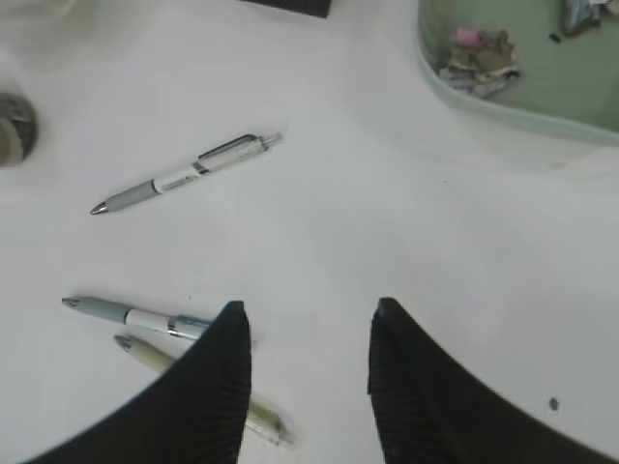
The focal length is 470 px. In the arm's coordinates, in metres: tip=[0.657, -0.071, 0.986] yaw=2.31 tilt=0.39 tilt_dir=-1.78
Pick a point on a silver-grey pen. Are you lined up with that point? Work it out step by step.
Silver-grey pen: pixel (250, 145)
Going straight down, the gripper lands at: (370, 220)
Error right in the picture ≈ -0.082 m
Error up in the picture ≈ 0.049 m
Picture right, in the arm's axes = (cos(yaw), sin(yaw)) = (cos(2.31), sin(2.31)) = (-0.674, 0.739)
Picture up, in the arm's axes = (-sin(yaw), cos(yaw)) = (-0.739, -0.674)
Move = error right × picture right + error up × picture up = -0.082 × (-0.674, 0.739) + 0.049 × (-0.739, -0.674) = (0.019, -0.094) m
Goal = tip + move = (0.657, -0.071) + (0.019, -0.094) = (0.676, -0.165) m
Length of the move = √(0.019² + (-0.094)²) = 0.096 m
Lined up (within 0.02 m)? 0.096 ≥ 0.02, so no
